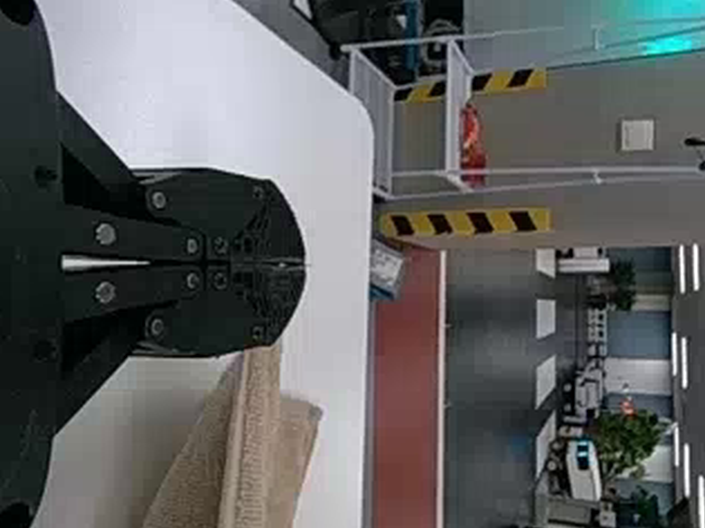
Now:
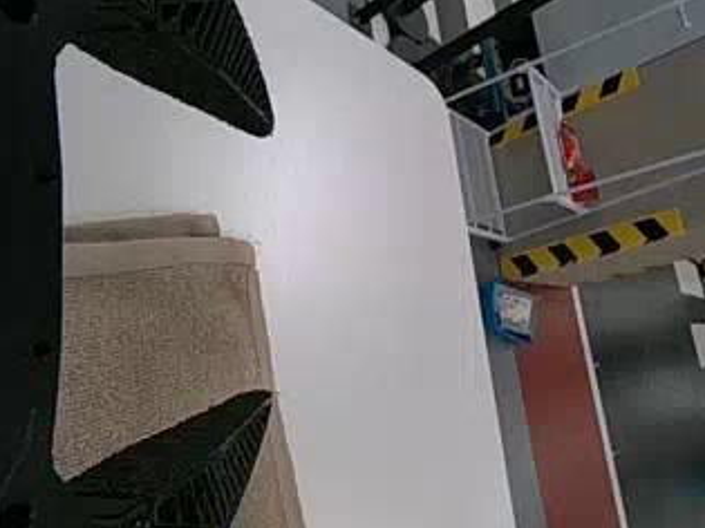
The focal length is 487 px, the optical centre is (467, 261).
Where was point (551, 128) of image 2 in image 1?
[457, 104]
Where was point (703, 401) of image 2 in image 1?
[531, 367]
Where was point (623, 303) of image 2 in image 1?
[484, 271]
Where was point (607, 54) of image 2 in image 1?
[522, 50]
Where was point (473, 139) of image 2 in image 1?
[379, 91]
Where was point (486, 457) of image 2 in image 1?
[351, 438]
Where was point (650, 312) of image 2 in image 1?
[505, 283]
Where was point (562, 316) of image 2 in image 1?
[427, 278]
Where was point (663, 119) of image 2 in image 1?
[556, 126]
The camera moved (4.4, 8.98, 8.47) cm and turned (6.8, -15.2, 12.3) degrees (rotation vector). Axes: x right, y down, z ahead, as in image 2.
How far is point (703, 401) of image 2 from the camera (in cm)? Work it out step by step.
Match in image 1: (531, 367)
Lens distortion: small
Corrected for the turn = (531, 367) rotated by (-6.8, 15.2, -12.3) degrees = (706, 408)
Disparity in y = 408 - 401 = 7 px, too small to triangulate
Depth ≈ 554.4 cm
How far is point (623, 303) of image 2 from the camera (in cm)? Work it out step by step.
Match in image 1: (484, 271)
Lens distortion: small
Corrected for the turn = (484, 271) rotated by (-6.8, 15.2, -12.3) degrees = (626, 312)
Disparity in y = 312 - 303 = 9 px, too small to triangulate
Depth ≈ 390.9 cm
